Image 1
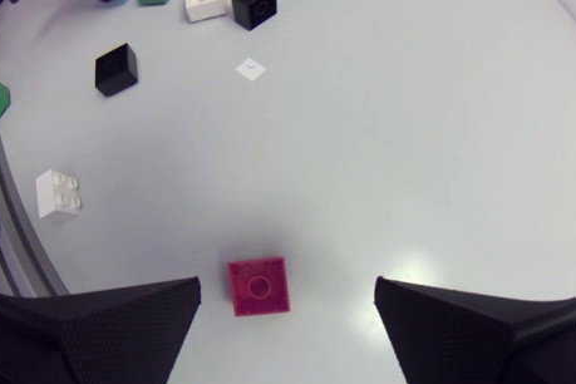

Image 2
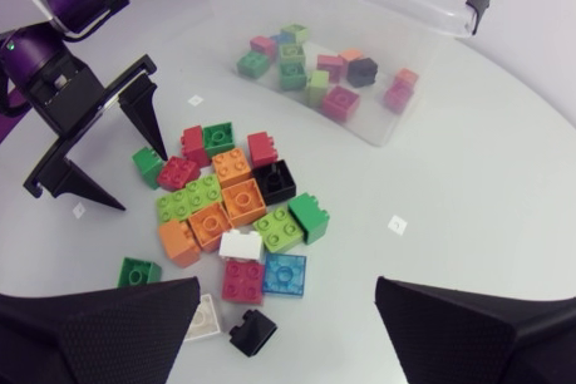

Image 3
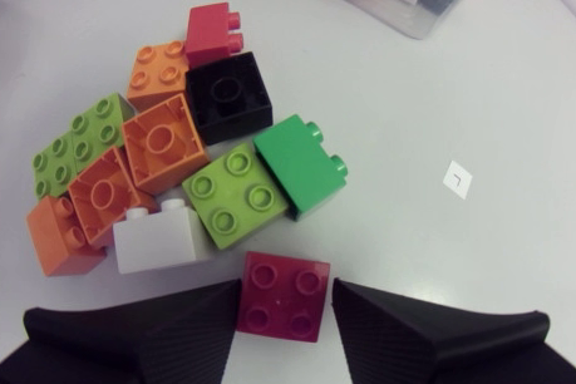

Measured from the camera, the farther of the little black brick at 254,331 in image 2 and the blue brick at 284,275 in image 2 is the blue brick.
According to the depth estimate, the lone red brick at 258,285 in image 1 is 16.2 centimetres from the camera.
